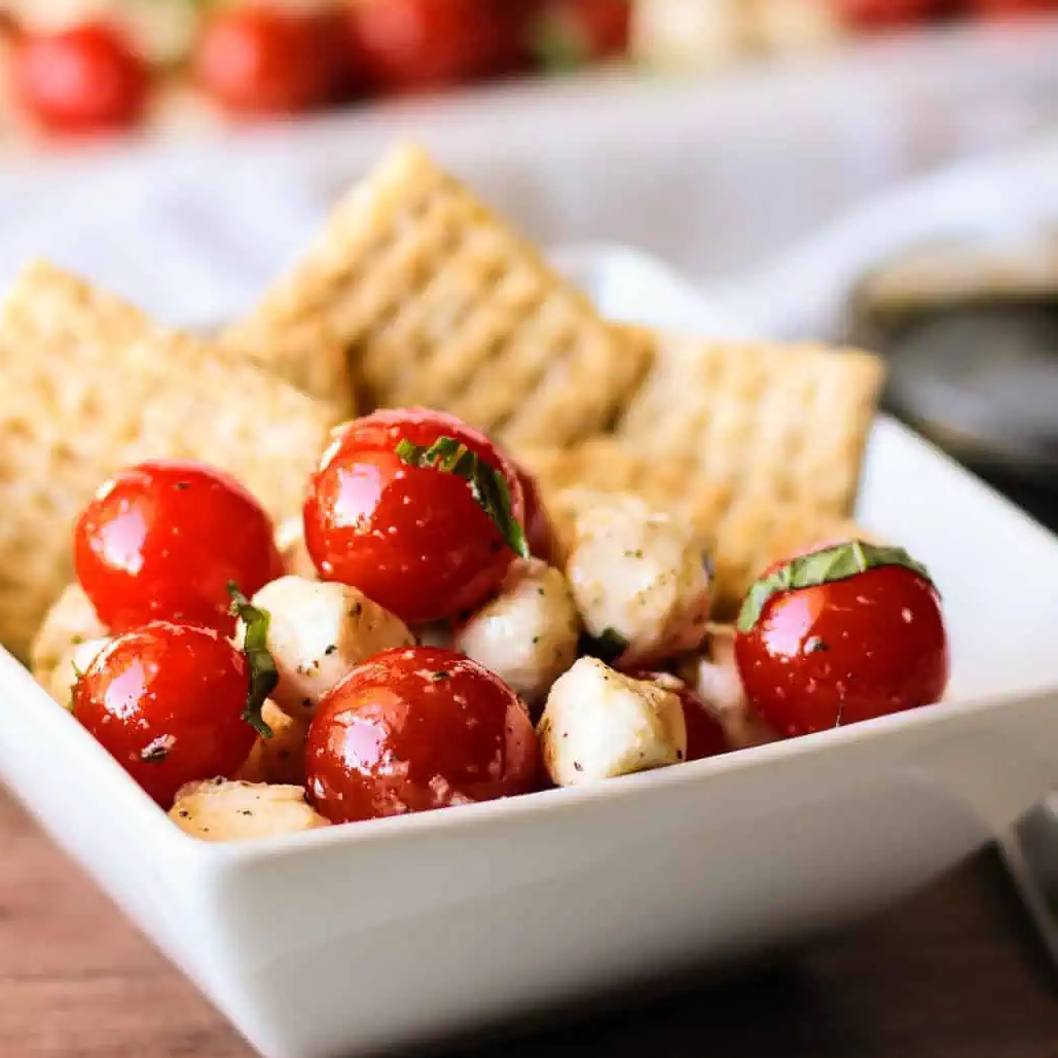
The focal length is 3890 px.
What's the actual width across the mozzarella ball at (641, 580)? ~1.9 centimeters
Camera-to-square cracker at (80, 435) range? ~48.5 centimeters
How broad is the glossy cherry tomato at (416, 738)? ~2.4 centimeters
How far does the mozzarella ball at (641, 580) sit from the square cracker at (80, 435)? ~8.7 centimeters
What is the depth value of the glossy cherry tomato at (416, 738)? ~40.2 centimeters
